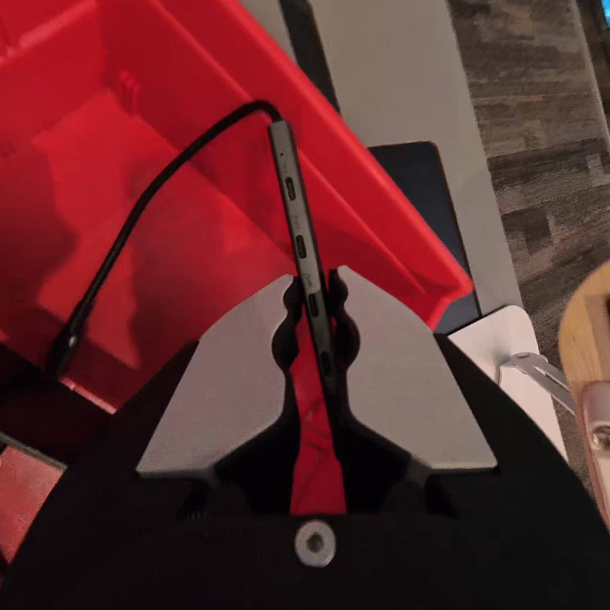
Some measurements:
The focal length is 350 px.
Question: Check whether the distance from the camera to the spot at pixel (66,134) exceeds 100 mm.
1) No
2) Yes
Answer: 2

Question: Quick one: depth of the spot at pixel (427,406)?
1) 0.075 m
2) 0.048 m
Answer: 1

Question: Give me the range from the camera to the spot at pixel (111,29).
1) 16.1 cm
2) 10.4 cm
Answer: 1

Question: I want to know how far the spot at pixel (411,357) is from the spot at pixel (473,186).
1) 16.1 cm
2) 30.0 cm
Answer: 2

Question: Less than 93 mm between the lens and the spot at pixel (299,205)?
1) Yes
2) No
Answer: 2

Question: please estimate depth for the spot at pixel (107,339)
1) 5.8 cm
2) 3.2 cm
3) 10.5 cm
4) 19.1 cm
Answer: 4

